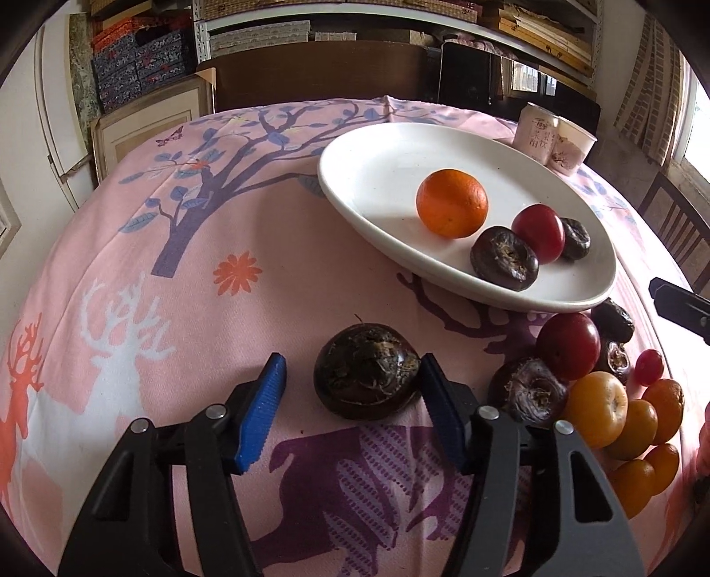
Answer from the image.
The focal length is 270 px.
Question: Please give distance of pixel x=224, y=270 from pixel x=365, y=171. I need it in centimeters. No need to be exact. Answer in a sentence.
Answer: Between pixel x=224, y=270 and pixel x=365, y=171, the distance is 14 centimetres.

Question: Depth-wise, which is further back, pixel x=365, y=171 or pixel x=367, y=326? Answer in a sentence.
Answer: Of pixel x=365, y=171 and pixel x=367, y=326, the one sitting further away is pixel x=365, y=171.

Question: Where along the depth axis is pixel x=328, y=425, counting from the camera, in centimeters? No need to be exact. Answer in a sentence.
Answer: Pixel x=328, y=425 sits 11 centimetres from the camera.

